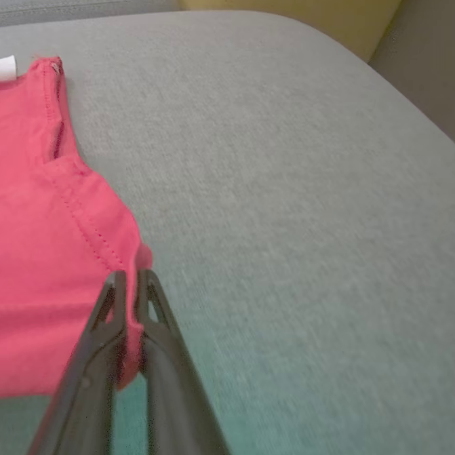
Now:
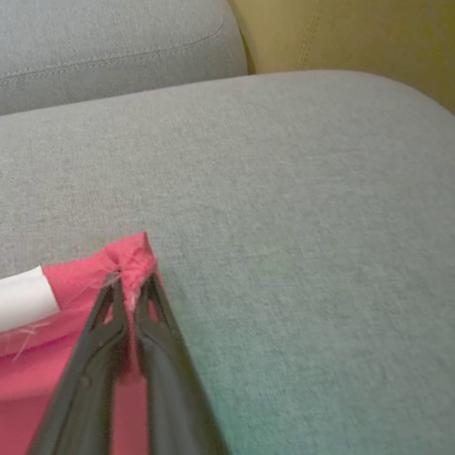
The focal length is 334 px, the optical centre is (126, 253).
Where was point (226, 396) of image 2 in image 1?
[178, 138]
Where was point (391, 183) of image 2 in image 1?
[282, 53]
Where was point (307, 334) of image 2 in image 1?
[229, 112]
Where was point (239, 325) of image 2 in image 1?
[184, 109]
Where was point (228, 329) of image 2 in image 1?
[177, 110]
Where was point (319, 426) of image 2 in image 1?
[238, 150]
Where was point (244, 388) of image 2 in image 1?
[189, 135]
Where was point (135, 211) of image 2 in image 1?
[106, 60]
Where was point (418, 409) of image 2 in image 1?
[300, 143]
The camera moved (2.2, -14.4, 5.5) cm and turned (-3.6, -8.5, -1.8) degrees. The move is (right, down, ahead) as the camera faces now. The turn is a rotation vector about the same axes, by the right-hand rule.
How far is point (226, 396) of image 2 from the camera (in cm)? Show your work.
Same point in image 1: (178, 138)
Lens distortion: small
With the camera's turn undone = (178, 138) rotated by (3.6, 8.5, 1.8) degrees = (237, 112)
Disparity in y = 112 - 396 = -284 px
Pixels from centre = 112 - 253 = -141 px
Depth = (focal length * move down - pixels from centre * move ahead) / disparity = (334 * (-14.4) - (-141) * 5.5) / (-284) = (-4809.6 - (-775.5)) / (-284) = -4034.1 / (-284) = 14.2 cm
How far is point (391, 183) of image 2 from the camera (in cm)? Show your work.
Same point in image 1: (282, 53)
Lens distortion: too large to triangulate
Depth by eye: about 19.7 cm
